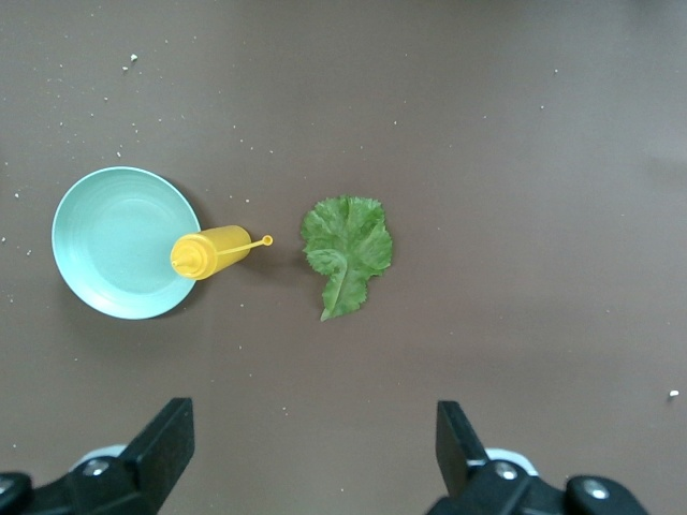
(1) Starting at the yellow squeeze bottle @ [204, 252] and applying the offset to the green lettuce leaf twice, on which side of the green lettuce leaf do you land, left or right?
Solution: Right
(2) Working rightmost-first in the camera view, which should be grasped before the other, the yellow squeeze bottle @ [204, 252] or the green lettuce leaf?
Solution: The green lettuce leaf
